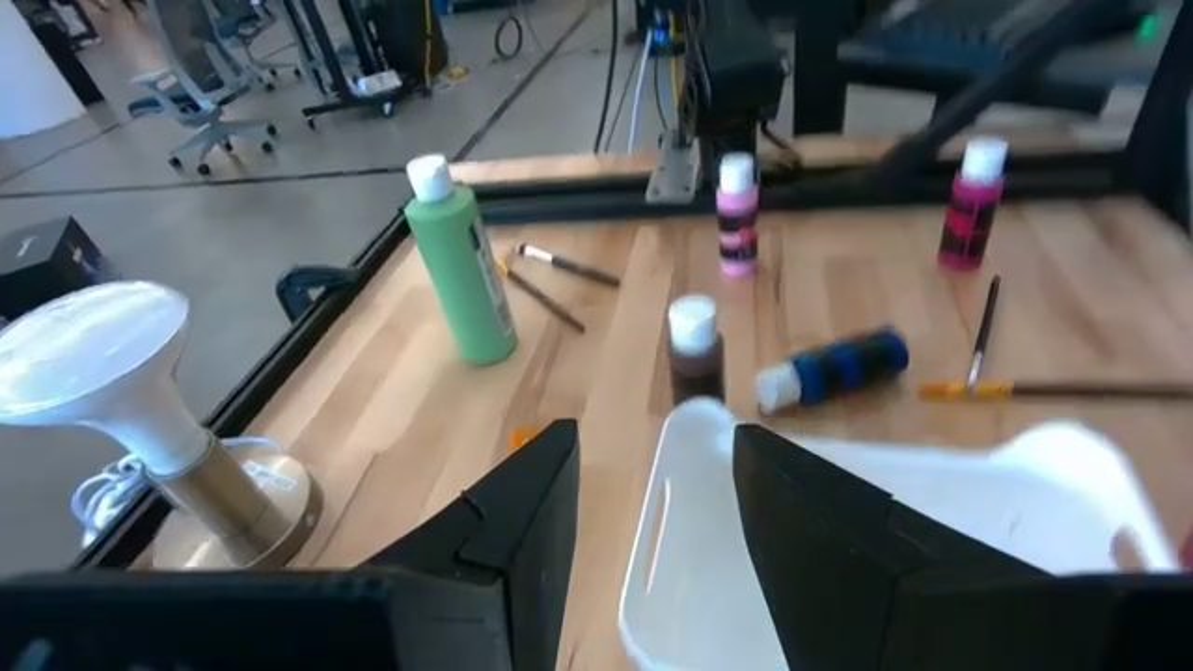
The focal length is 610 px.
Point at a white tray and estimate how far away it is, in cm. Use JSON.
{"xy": [1041, 494], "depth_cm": 27.9}
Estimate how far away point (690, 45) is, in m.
0.52
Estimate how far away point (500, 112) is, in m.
3.43
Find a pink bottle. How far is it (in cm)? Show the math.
Position in the image: (979, 178)
Opposite edges: (954, 269), (991, 138)
Size in pixels = √((991 - 954)² + (269 - 138)²) = 136 px
Actual size ≈ 10.2 cm
Depth = focal length × actual size / size in pixels = 610 × 10.2 / 136 = 45.8 cm
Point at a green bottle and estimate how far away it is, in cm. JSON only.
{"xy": [440, 211], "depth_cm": 41.0}
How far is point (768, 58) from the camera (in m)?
0.50
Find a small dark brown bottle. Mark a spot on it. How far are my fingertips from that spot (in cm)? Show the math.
Where the fingertips would meet: at (657, 446), depth ≈ 11.0 cm
Small dark brown bottle: at (698, 345), depth ≈ 34.3 cm
Forward = object depth - fingertip depth = 34.3 - 11.0 = 23.3 cm
Right of the fingertips ≈ 4.4 cm
Down from the fingertips ≈ -1.6 cm
Total distance = √(forward² + right² + down²) = √(23.3² + 4.4² + (-1.6)²) = 23.8 cm
